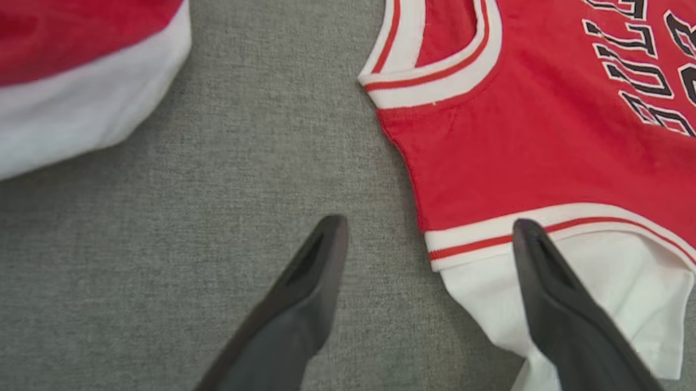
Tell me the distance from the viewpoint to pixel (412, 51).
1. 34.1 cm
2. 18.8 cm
2. 18.8 cm
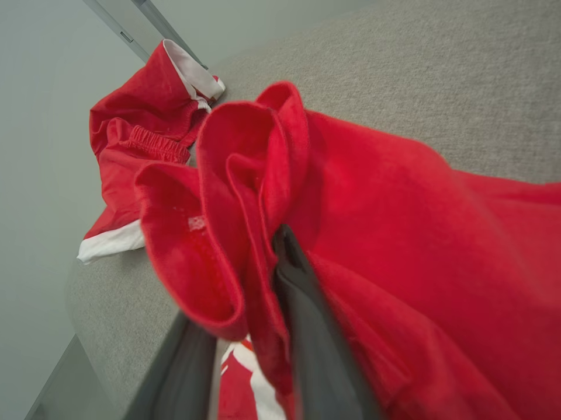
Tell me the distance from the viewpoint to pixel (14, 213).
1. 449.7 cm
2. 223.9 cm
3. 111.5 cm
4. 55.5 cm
4. 55.5 cm
